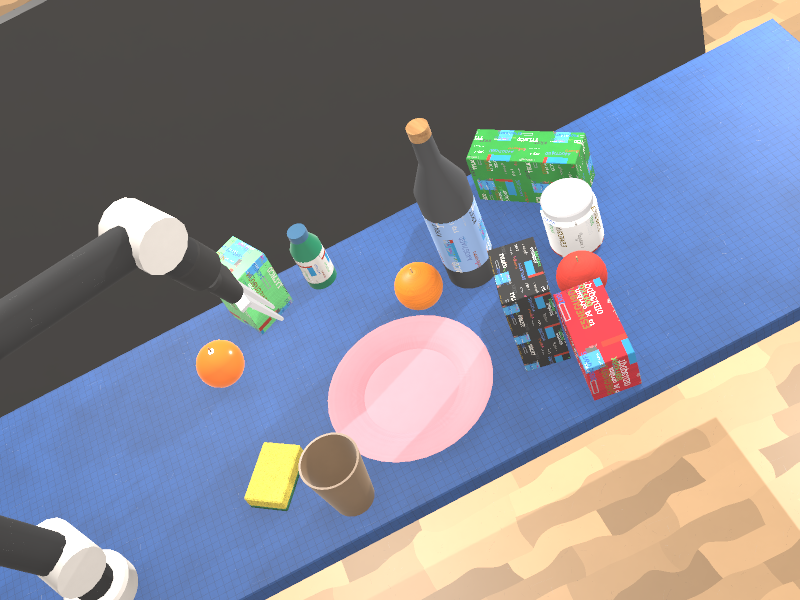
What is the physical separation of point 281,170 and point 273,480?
0.661m

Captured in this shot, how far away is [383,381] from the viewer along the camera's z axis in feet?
5.168

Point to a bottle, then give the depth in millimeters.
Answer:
(450, 211), 1503 millimeters

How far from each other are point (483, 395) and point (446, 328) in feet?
0.436

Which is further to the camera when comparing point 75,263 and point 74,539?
point 74,539

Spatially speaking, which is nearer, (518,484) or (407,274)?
(407,274)

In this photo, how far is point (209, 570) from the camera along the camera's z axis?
147.9cm

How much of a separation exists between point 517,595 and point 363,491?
783 millimetres

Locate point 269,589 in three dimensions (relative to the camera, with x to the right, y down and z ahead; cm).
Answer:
(-17.0, 37.8, 144.7)

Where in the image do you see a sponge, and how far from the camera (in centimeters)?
(274,477), 150.5 centimeters

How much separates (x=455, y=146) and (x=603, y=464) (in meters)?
0.696

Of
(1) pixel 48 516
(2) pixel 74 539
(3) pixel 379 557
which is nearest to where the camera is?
(2) pixel 74 539

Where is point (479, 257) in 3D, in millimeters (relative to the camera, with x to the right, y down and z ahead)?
(114, -61, 1589)

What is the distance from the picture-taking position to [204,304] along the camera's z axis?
2.115 meters

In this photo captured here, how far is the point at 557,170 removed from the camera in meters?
1.617

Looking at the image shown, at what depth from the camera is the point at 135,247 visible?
1294mm

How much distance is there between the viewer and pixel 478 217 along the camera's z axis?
1553 millimetres

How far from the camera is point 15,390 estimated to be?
2087mm

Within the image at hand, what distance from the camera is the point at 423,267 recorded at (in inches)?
63.09
